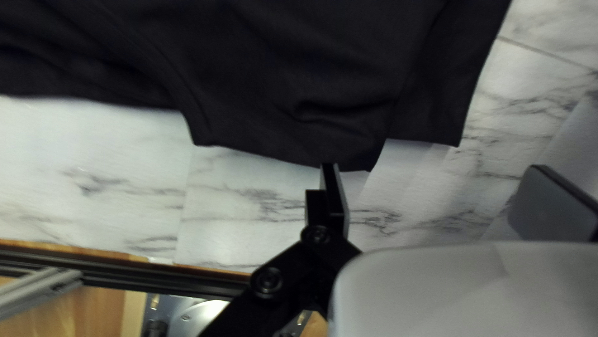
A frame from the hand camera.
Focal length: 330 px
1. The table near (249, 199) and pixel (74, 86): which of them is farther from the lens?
That's the table near (249, 199).
